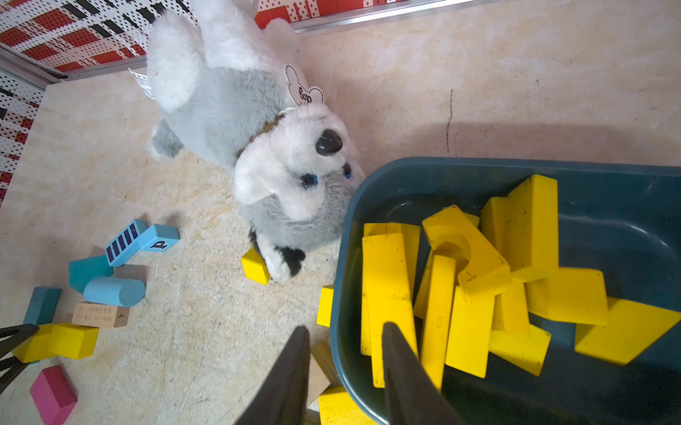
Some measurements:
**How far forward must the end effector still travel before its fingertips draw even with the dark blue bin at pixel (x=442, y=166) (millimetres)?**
104

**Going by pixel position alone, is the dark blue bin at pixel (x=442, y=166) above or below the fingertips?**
above

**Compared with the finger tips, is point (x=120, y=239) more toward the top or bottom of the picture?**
top

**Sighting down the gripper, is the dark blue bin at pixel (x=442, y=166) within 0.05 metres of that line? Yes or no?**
no

